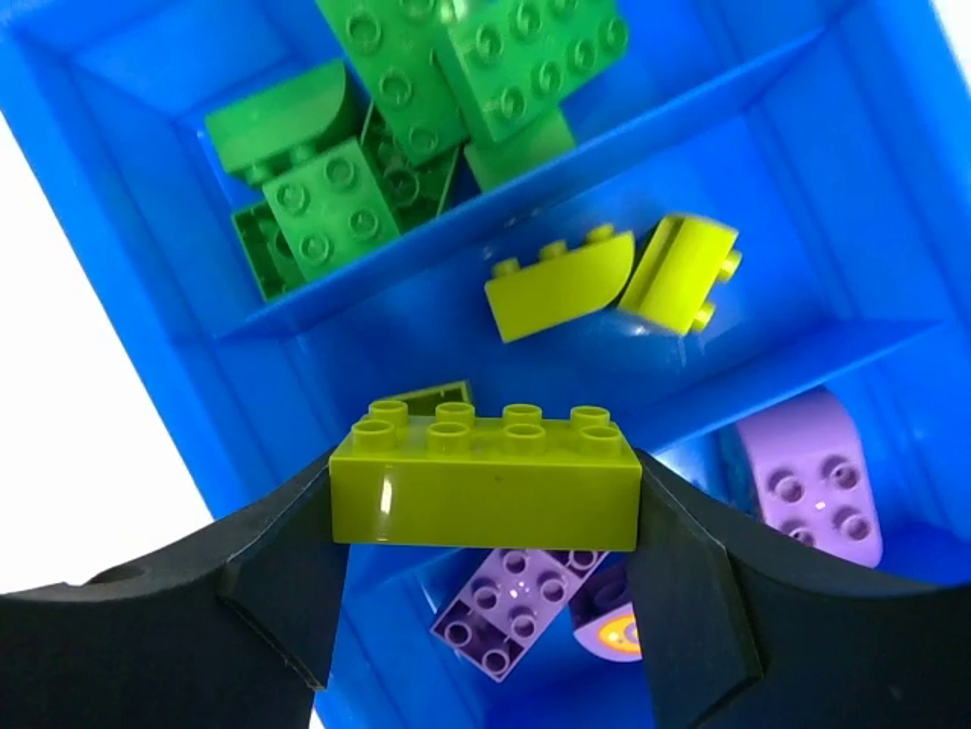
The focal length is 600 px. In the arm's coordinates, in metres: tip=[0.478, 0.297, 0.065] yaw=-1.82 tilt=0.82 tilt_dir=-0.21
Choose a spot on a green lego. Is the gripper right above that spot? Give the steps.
Green lego: at (449, 479)
Where the gripper would land: (485, 458)
Offset right in the image ≈ -0.006 m
Offset up in the image ≈ 0.002 m
Image right, in the arm's axes = (cos(yaw), sin(yaw)) = (cos(-1.82), sin(-1.82)) = (-0.247, -0.969)
Image up, in the arm's axes = (-sin(yaw), cos(yaw)) = (0.969, -0.247)
Move = offset right × image right + offset up × image up = -0.006 × (-0.247, -0.969) + 0.002 × (0.969, -0.247) = (0.003, 0.005) m
Target = tip + move = (0.478, 0.297) + (0.003, 0.005) = (0.481, 0.302) m
Length of the move = √(0.003² + 0.005²) = 0.006 m
Lined up (within 0.02 m)? 0.006 < 0.02, so yes
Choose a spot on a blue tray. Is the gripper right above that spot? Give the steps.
Blue tray: at (804, 122)
Where the gripper would land: (485, 458)
Offset right in the image ≈ 0.091 m
Offset up in the image ≈ 0.090 m
Image right, in the arm's axes = (cos(yaw), sin(yaw)) = (cos(-1.82), sin(-1.82)) = (-0.247, -0.969)
Image up, in the arm's axes = (-sin(yaw), cos(yaw)) = (0.969, -0.247)
Move = offset right × image right + offset up × image up = 0.091 × (-0.247, -0.969) + 0.090 × (0.969, -0.247) = (0.065, -0.110) m
Target = tip + move = (0.478, 0.297) + (0.065, -0.110) = (0.543, 0.187) m
Length of the move = √(0.065² + (-0.110)²) = 0.128 m
Lined up (within 0.02 m)? 0.128 ≥ 0.02, so no
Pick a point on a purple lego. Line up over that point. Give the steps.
Purple lego: at (521, 588)
Where the gripper would land: (485, 458)
Offset right in the image ≈ 0.009 m
Offset up in the image ≈ -0.053 m
Image right, in the arm's axes = (cos(yaw), sin(yaw)) = (cos(-1.82), sin(-1.82)) = (-0.247, -0.969)
Image up, in the arm's axes = (-sin(yaw), cos(yaw)) = (0.969, -0.247)
Move = offset right × image right + offset up × image up = 0.009 × (-0.247, -0.969) + (-0.053) × (0.969, -0.247) = (-0.054, 0.004) m
Target = tip + move = (0.478, 0.297) + (-0.054, 0.004) = (0.424, 0.301) m
Length of the move = √((-0.054)² + 0.004²) = 0.054 m
Lined up already (within 0.02 m)? 0.054 ≥ 0.02, so no
